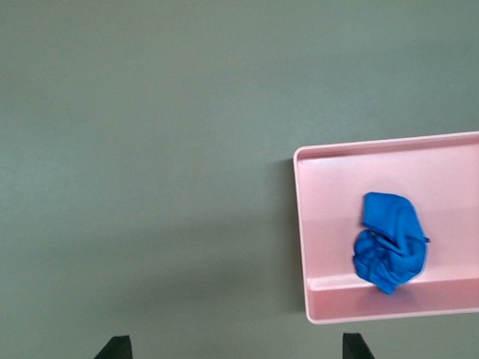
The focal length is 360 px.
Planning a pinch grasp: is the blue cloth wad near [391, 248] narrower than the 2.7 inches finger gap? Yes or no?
No.
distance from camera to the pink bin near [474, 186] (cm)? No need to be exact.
Estimated at 54 centimeters.
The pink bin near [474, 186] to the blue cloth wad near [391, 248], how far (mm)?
The distance is about 172 millimeters.
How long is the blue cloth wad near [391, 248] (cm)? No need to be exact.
Estimated 15 centimeters.
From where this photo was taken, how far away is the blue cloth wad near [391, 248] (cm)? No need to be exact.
It's 51 centimeters away.
